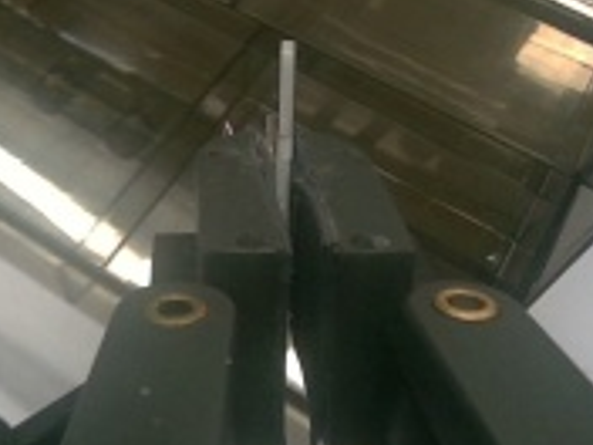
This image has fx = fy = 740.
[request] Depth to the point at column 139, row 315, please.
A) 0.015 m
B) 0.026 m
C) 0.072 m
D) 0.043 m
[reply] C
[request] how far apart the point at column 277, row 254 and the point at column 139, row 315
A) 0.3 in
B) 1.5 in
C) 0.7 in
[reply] C
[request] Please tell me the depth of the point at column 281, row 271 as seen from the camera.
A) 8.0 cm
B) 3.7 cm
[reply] A
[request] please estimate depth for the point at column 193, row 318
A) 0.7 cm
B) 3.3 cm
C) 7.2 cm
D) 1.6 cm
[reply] C
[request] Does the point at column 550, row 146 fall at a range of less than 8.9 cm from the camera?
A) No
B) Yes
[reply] A
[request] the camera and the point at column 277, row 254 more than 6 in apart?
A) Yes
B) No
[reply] B
